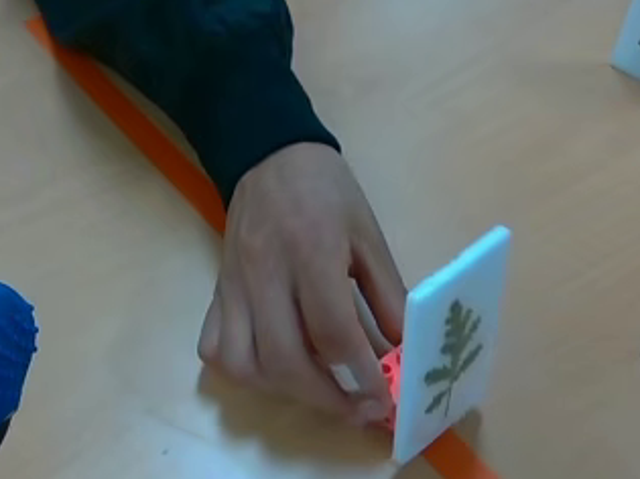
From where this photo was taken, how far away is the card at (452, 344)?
Along the camera's viewing axis, the card at (452, 344) is 30.5 centimetres out.
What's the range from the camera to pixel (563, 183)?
The camera sees pixel (563, 183) at a depth of 46.5 centimetres.
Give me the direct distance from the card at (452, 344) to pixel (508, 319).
The estimated distance from pixel (508, 319) to the card at (452, 344) is 9.6 centimetres.
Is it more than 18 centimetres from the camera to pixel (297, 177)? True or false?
True.
